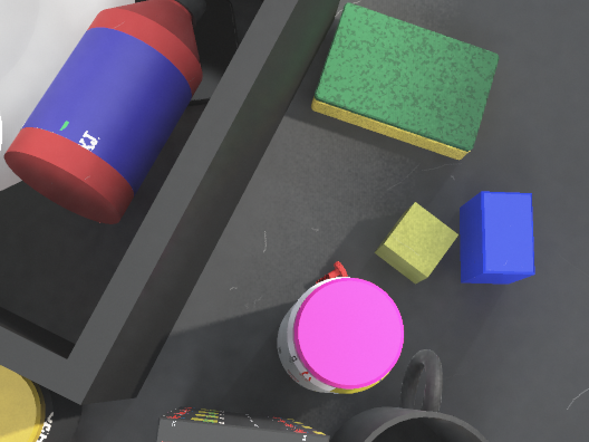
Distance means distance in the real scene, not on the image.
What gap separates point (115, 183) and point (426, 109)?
24.0 centimetres

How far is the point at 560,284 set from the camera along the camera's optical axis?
1.929 ft

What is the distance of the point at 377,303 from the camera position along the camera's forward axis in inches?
18.11

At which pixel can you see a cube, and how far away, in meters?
[416,243], 0.548 meters

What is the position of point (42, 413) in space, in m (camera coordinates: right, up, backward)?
(-0.130, -0.099, -0.434)

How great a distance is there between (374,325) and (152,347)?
13.3 cm

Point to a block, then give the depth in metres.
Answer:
[496,238], 0.534 metres

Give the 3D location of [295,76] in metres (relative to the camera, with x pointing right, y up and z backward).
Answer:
(0.000, 0.092, -0.532)

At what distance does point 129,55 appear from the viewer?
17.23 inches

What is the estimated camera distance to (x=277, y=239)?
57.7 cm

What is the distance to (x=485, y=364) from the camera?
572 mm

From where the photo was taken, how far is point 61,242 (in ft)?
1.842

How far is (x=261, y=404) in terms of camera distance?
55.5 cm

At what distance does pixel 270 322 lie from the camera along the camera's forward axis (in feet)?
1.856
